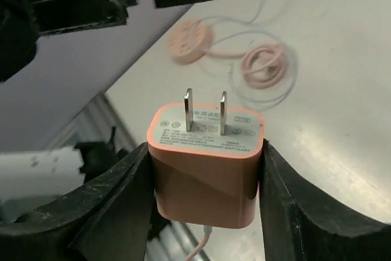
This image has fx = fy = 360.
From the image, the width of the plug @ [205, 163] is estimated at 3.9 centimetres.
The z-distance from the camera to the plug @ [205, 163] is 12.3 centimetres.
